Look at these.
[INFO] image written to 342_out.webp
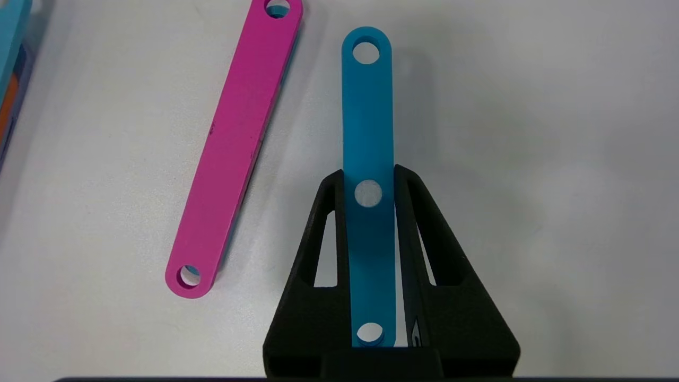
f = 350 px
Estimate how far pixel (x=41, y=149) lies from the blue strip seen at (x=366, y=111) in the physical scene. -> 0.134 metres
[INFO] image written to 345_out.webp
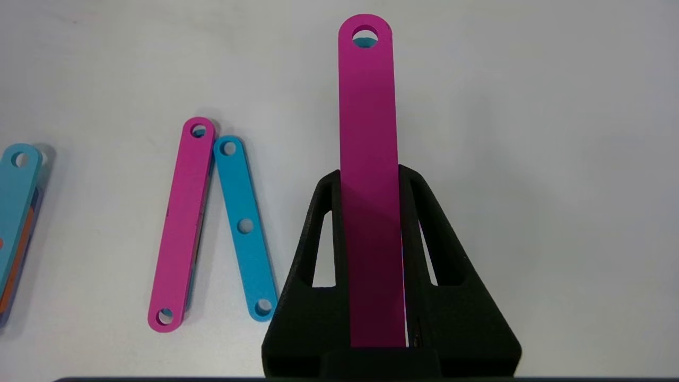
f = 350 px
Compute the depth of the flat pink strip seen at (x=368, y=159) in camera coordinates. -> 0.121 metres
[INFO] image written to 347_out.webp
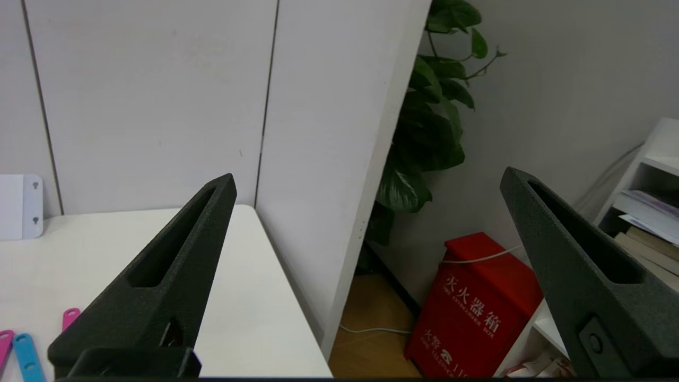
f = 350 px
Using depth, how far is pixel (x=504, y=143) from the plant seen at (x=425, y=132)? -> 0.420 metres
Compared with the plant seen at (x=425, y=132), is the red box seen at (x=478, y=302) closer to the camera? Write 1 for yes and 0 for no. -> 0
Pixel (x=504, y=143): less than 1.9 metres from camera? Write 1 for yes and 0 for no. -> 1
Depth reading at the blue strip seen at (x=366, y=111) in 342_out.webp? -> 0.127 metres
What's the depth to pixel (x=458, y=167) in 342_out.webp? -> 0.147 metres
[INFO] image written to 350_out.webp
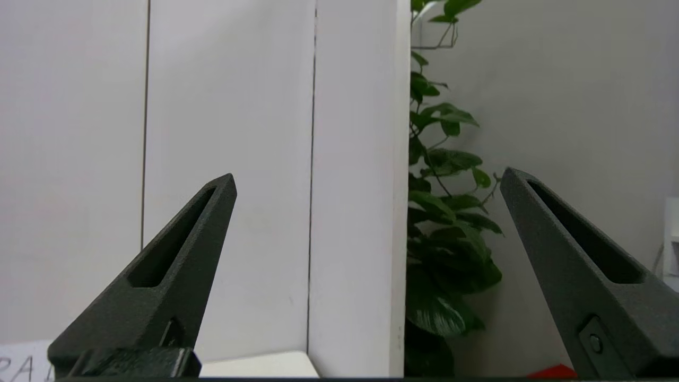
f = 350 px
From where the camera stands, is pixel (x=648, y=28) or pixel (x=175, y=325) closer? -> pixel (x=175, y=325)
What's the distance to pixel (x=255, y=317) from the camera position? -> 0.877 metres
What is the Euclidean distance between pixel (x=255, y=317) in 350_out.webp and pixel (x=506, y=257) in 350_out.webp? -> 0.973 metres
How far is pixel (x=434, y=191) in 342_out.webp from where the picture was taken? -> 0.147 metres
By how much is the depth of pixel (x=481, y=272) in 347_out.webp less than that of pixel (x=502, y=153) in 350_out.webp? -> 0.253 metres
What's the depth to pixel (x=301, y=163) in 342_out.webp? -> 0.145 metres
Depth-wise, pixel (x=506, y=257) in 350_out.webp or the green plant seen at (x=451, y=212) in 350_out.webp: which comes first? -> the green plant seen at (x=451, y=212) in 350_out.webp
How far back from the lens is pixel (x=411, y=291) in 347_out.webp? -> 1.679 metres
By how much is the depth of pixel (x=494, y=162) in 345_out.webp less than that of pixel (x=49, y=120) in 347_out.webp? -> 0.379 metres
